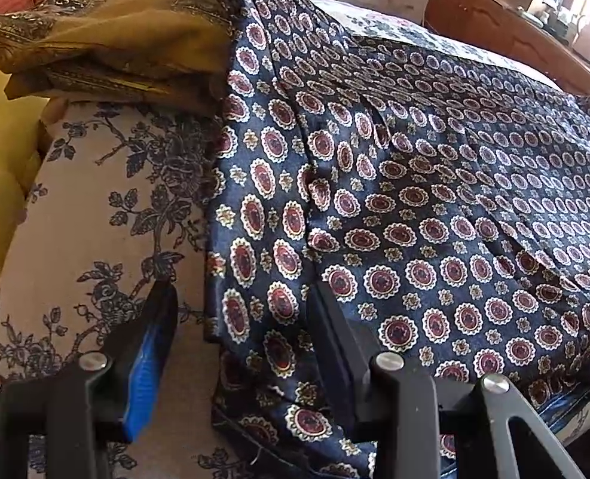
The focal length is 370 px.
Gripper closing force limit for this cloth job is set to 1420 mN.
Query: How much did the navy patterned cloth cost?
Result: Can't tell, the photo doesn't show what it cost.
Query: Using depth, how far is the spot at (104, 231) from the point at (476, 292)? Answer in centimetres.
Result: 16.5 centimeters
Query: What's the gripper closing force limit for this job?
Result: The closing force limit is 1420 mN.
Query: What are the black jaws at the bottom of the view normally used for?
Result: They're used for gripping and picking up objects.
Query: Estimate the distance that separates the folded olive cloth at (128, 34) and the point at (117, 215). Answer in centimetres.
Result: 9.4 centimeters
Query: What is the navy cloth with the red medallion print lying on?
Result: It's lying on the pale fabric surface with the dark floral print.
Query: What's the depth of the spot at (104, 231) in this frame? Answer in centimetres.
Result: 13.8 centimeters
